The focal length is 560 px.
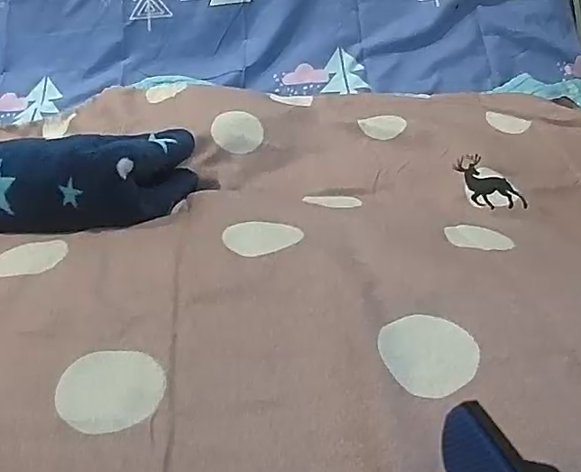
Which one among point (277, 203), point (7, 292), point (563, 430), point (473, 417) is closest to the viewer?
point (473, 417)

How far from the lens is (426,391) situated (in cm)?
30.8

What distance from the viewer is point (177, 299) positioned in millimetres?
391

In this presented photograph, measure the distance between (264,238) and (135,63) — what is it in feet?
2.430

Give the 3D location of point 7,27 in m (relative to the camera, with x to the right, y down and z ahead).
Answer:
(-0.597, -0.459, 1.023)

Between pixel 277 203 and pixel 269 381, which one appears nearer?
pixel 269 381

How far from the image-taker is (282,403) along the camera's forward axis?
308 mm

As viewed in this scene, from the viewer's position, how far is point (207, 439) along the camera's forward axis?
0.287m

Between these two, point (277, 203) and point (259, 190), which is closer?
point (277, 203)

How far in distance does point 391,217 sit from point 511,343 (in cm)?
22.1

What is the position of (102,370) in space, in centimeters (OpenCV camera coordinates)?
(-11.8, 8.6, 32.9)

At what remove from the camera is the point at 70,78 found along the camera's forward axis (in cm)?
103.0

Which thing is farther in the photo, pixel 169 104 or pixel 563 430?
pixel 169 104

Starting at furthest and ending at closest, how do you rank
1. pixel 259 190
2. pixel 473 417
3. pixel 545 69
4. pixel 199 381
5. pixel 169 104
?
pixel 545 69 > pixel 169 104 > pixel 259 190 > pixel 199 381 > pixel 473 417

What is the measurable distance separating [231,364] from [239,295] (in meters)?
0.066

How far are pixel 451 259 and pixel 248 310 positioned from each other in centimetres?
17.6

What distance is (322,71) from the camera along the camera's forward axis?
1.048 metres

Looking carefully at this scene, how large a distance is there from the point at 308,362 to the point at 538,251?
26.4cm

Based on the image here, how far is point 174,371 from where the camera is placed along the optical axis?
33.0 cm

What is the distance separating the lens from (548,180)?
66.2 cm

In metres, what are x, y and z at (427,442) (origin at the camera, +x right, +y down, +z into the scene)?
(0.076, 0.110, 0.278)

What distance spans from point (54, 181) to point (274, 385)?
12.41 inches

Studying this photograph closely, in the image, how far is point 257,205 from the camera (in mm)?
556
